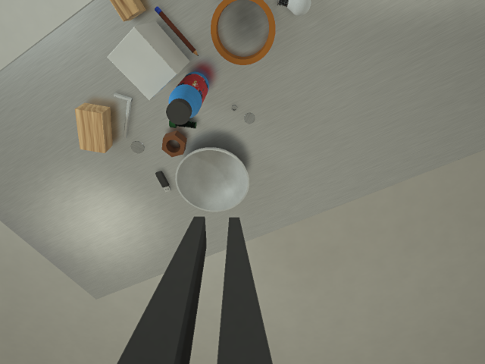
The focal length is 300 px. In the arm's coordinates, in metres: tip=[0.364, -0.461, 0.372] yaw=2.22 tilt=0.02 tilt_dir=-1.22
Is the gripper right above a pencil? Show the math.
Pencil: pixel (176, 30)
Going straight down, the gripper lands at: (242, 64)
Error right in the image ≈ -0.099 m
Error up in the image ≈ 0.040 m
Image right, in the arm's axes = (cos(yaw), sin(yaw)) = (cos(2.22), sin(2.22)) = (-0.605, 0.797)
Image up, in the arm's axes = (-sin(yaw), cos(yaw)) = (-0.797, -0.605)
Move = error right * image right + error up * image up = -0.099 * (-0.605, 0.797) + 0.040 * (-0.797, -0.605) = (0.028, -0.103) m
Goal = tip + move = (0.364, -0.461) + (0.028, -0.103) = (0.392, -0.564) m
Distance to move = sqrt(0.028^2 + (-0.103)^2) = 0.107 m
Lined up (within 0.02 m)? 0.107 >= 0.02, so no
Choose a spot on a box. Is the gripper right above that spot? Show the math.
Box: pixel (148, 58)
Going straight down, the gripper lands at: (242, 64)
Error right in the image ≈ -0.117 m
Error up in the image ≈ 0.016 m
Image right, in the arm's axes = (cos(yaw), sin(yaw)) = (cos(2.22), sin(2.22)) = (-0.605, 0.797)
Image up, in the arm's axes = (-sin(yaw), cos(yaw)) = (-0.797, -0.605)
Move = error right * image right + error up * image up = -0.117 * (-0.605, 0.797) + 0.016 * (-0.797, -0.605) = (0.058, -0.103) m
Goal = tip + move = (0.364, -0.461) + (0.058, -0.103) = (0.422, -0.564) m
Distance to move = sqrt(0.058^2 + (-0.103)^2) = 0.118 m
Lined up (within 0.02 m)? 0.118 >= 0.02, so no
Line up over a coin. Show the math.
Coin: pixel (249, 117)
Going straight down, the gripper lands at: (242, 64)
Error right in the image ≈ 0.014 m
Error up in the image ≈ -0.091 m
Image right, in the arm's axes = (cos(yaw), sin(yaw)) = (cos(2.22), sin(2.22)) = (-0.605, 0.797)
Image up, in the arm's axes = (-sin(yaw), cos(yaw)) = (-0.797, -0.605)
Move = error right * image right + error up * image up = 0.014 * (-0.605, 0.797) + (-0.091) * (-0.797, -0.605) = (0.064, 0.066) m
Goal = tip + move = (0.364, -0.461) + (0.064, 0.066) = (0.428, -0.395) m
Distance to move = sqrt(0.064^2 + 0.066^2) = 0.092 m
Lined up before moving (within 0.02 m)? 0.092 >= 0.02, so no
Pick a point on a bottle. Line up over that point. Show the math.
Bottle: pixel (187, 98)
Going straight down, the gripper lands at: (242, 64)
Error right in the image ≈ -0.067 m
Error up in the image ≈ -0.027 m
Image right, in the arm's axes = (cos(yaw), sin(yaw)) = (cos(2.22), sin(2.22)) = (-0.605, 0.797)
Image up, in the arm's axes = (-sin(yaw), cos(yaw)) = (-0.797, -0.605)
Move = error right * image right + error up * image up = -0.067 * (-0.605, 0.797) + (-0.027) * (-0.797, -0.605) = (0.062, -0.037) m
Goal = tip + move = (0.364, -0.461) + (0.062, -0.037) = (0.426, -0.498) m
Distance to move = sqrt(0.062^2 + (-0.037)^2) = 0.072 m
Lined up before moving (within 0.02 m)? 0.072 >= 0.02, so no
